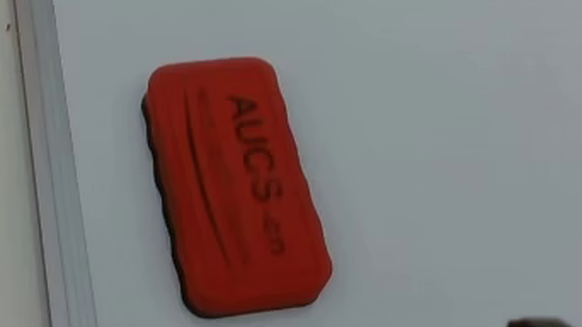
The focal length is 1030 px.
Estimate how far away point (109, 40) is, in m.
0.452
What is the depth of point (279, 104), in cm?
42.7
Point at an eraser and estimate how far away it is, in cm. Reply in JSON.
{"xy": [251, 252], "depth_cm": 38.9}
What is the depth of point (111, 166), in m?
0.419
